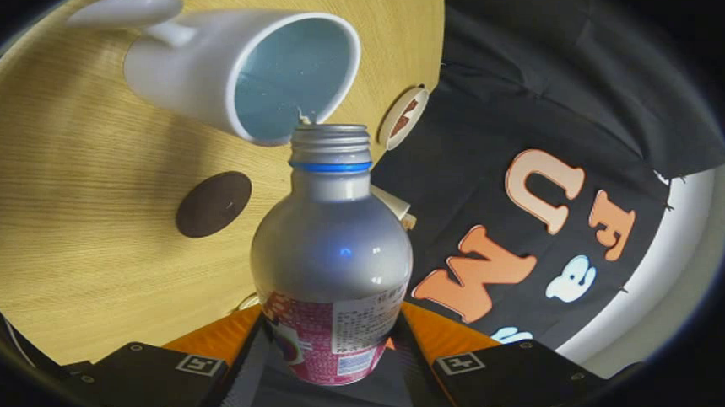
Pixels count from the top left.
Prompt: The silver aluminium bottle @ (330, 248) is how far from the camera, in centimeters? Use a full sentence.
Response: The silver aluminium bottle @ (330, 248) sits 9.0 centimeters from the camera.

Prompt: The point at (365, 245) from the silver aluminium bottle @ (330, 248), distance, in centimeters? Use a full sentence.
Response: Measured in 3D, the distance from the point at (365, 245) to the silver aluminium bottle @ (330, 248) is 1.2 centimeters.

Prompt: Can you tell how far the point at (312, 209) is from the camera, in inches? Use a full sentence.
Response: The distance from the camera to the point at (312, 209) is 3.8 inches.

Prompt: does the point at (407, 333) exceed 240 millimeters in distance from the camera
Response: Nope

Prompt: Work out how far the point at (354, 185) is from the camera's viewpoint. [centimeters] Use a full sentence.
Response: Along the camera's viewing axis, the point at (354, 185) is 9.8 centimeters out.

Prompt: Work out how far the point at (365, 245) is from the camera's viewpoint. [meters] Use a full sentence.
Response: From where the picture was taken, the point at (365, 245) is about 0.093 meters away.

